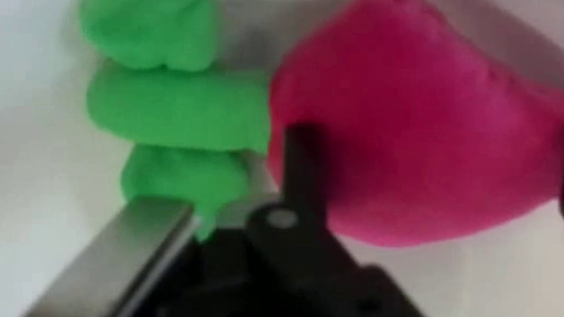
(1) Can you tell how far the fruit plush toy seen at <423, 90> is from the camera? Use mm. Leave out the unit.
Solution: 156
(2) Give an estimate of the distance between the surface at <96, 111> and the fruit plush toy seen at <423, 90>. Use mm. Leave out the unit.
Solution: 76
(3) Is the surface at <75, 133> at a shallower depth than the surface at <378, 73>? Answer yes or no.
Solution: No
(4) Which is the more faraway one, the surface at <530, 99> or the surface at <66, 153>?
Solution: surface at <66, 153>
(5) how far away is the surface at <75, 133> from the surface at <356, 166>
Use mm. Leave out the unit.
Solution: 79
